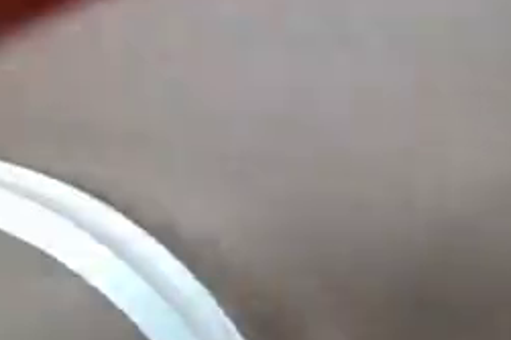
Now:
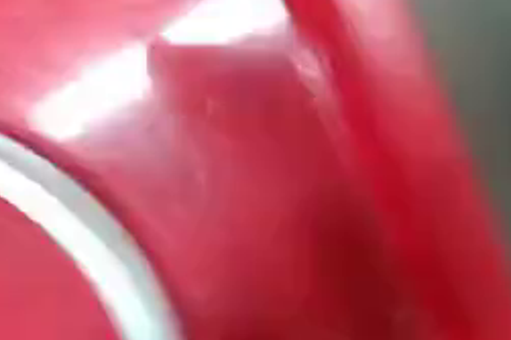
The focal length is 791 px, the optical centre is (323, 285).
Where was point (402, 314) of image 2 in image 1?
out of view
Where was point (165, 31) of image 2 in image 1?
out of view
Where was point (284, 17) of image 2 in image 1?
out of view
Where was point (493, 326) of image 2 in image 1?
out of view
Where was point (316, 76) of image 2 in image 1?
out of view
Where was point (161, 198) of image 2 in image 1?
out of view
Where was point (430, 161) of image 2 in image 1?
out of view
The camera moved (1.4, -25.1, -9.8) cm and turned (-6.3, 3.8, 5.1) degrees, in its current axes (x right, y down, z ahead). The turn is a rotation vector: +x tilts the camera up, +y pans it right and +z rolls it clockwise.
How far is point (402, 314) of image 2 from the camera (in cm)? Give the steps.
Match in image 1: out of view, so can't triangulate
Estimated depth ~ 22.7 cm
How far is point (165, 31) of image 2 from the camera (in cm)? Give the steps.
Match in image 1: out of view, so can't triangulate
Estimated depth ~ 20.4 cm
